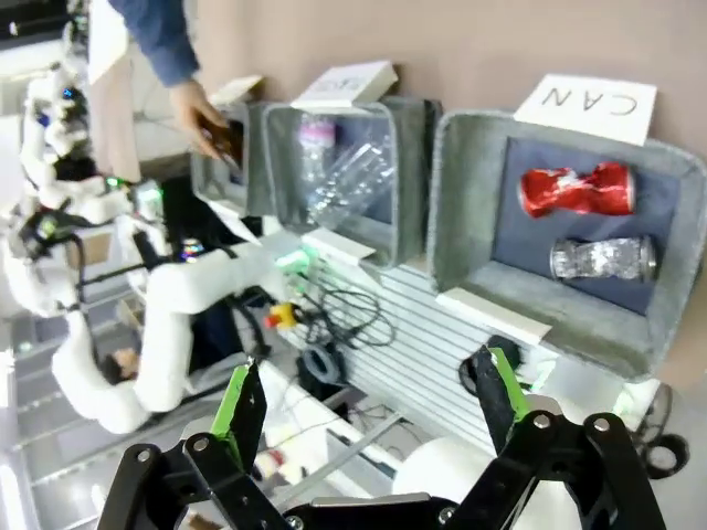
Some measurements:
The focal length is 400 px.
When you look at this photo, can you tell me which of the two, the spot at pixel (338, 322) or the silvery can at (602, 260), is positioned farther away from the camera that took it?

The spot at pixel (338, 322).

Which of these is closer to the viewer: the spot at pixel (63, 147) or the spot at pixel (485, 230)?

The spot at pixel (485, 230).

I'd like the distance from the camera to the spot at pixel (243, 379).

5.2 inches.

For this image, determine the depth of the red can at (577, 191).

14.3 inches.

